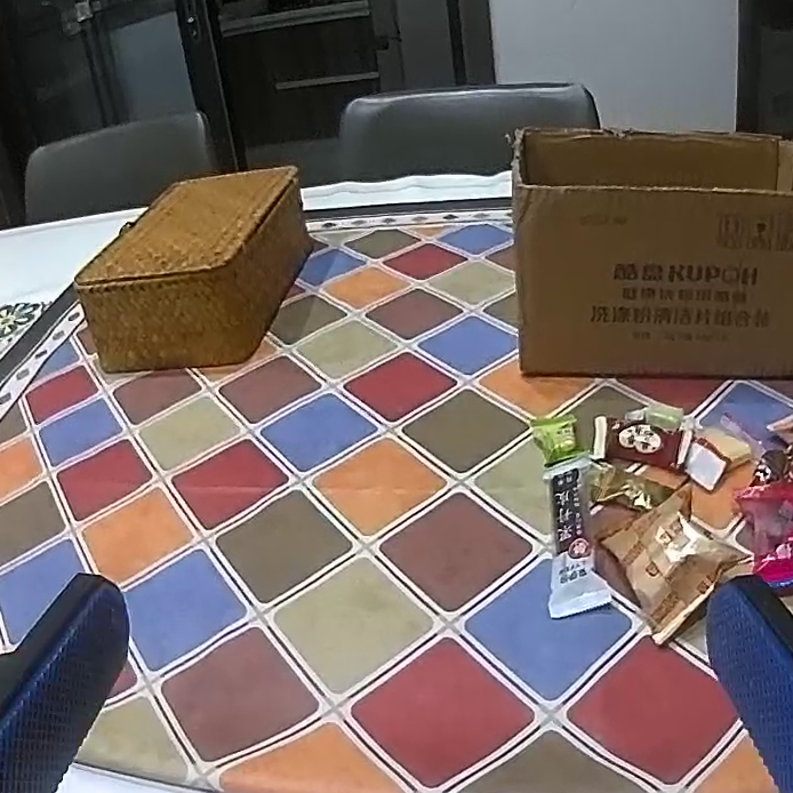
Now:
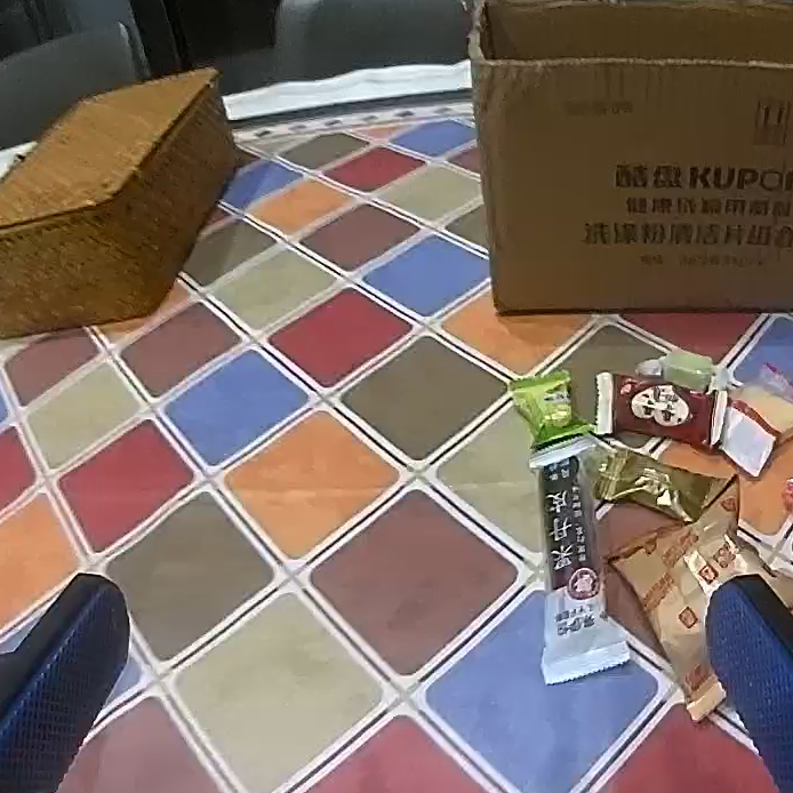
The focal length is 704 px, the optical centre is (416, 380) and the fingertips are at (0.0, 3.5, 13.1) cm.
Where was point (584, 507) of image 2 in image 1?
[581, 504]
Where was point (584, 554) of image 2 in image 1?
[580, 530]
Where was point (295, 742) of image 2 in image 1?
[365, 655]
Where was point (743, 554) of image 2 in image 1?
[692, 531]
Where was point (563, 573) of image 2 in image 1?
[565, 543]
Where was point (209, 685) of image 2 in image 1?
[300, 618]
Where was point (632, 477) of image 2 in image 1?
[617, 486]
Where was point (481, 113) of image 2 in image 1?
[517, 223]
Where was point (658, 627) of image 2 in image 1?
[632, 578]
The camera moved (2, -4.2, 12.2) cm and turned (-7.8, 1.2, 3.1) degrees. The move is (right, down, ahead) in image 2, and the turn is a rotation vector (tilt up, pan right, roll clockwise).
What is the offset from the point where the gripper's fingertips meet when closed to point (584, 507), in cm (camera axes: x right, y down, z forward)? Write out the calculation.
Match in image 1: (581, 504)
Lens distortion: small
With the camera's turn undone = (581, 504) rotated by (7.8, -1.2, -3.1) degrees = (567, 398)
Parallax in y = 398 - 507 = -109 px
Pixels from centre = 398 - 380 = 18 px
Depth = (focal length * move down - pixels from centre * move ahead) / parallax = (704 * (-4.2) - 18 * 12.2) / (-109) = (-2956.8 - 219.6) / (-109) = -3176.4 / (-109) = 29.1 cm
Right of the camera: about 7.2 cm
Down from the camera: about 5.5 cm
From the fingertips = (right, down, depth) - fingertips = (7.2, 5.5, 29.1) - (0.0, 3.5, 13.1) = (7.2, 2.0, 16.0) cm
If I closed now, would that point be between the fingertips? no
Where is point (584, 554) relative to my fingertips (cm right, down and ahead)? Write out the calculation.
Match in image 1: (580, 530)
Lens distortion: small
With the camera's turn undone = (580, 530) rotated by (7.8, -1.2, -3.1) degrees = (567, 423)
Parallax in y = 423 - 554 = -131 px
Pixels from centre = 423 - 380 = 43 px
Depth = (focal length * move down - pixels from centre * move ahead) / parallax = (704 * (-4.2) - 43 * 12.2) / (-131) = (-2956.8 - 524.6) / (-131) = -3481.4 / (-131) = 26.6 cm
Right of the camera: about 6.6 cm
Down from the camera: about 6.9 cm
From the fingertips = (right, down, depth) - fingertips = (6.6, 6.9, 26.6) - (0.0, 3.5, 13.1) = (6.6, 3.4, 13.5) cm
If I closed now, would that point be between the fingertips? no
